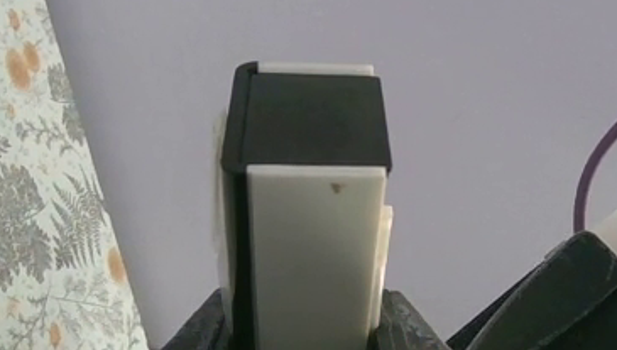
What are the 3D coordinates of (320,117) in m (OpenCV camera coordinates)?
(0.002, -0.008, 0.102)

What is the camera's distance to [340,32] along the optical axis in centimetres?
80.7

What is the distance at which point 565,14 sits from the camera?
2.570 feet

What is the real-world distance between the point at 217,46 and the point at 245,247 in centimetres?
73.9

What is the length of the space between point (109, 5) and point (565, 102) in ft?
1.691

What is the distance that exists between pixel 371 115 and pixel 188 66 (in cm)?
74.3

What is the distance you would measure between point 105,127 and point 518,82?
0.466 m

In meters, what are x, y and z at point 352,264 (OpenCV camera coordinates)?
(0.006, 0.013, 0.103)

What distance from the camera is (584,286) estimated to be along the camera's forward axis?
228 millimetres

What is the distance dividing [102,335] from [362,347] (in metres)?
0.675

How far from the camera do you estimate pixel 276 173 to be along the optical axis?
0.094 m

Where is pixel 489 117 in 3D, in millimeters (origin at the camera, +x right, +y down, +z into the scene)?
(201, -63, 807)

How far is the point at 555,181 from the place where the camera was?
0.811 meters

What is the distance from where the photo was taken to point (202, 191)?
2.770 feet

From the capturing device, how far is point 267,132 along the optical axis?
3.91 inches

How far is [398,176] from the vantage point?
32.53 inches

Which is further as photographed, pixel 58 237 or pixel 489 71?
pixel 489 71

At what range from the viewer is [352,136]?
99mm

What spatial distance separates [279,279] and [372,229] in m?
0.016
